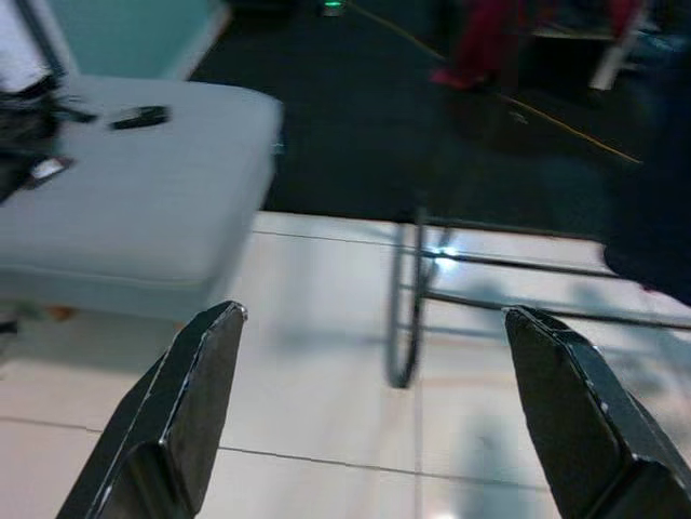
Q: Depth to point (x=360, y=347), please.
A: 86.5 centimeters.
Q: Depth to the tiled floor near (x=324, y=411), please.
A: 78.8 centimeters.
Q: Depth to point (x=349, y=412), please.
A: 78.8 centimeters.
Q: Depth to point (x=9, y=200), please.
A: 65.2 centimeters.
Q: Depth to point (x=533, y=374), please.
A: 9.5 centimeters.
